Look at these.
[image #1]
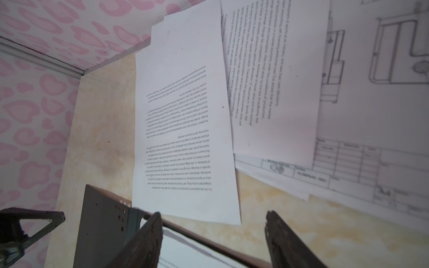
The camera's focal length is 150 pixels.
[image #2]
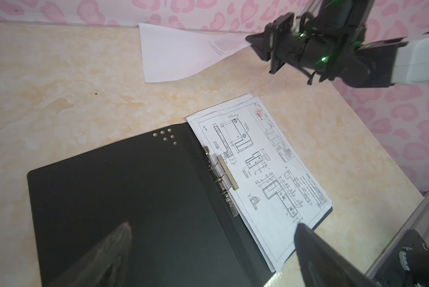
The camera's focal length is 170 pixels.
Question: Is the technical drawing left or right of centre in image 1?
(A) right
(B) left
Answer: A

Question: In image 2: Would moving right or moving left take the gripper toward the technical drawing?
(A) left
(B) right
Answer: B

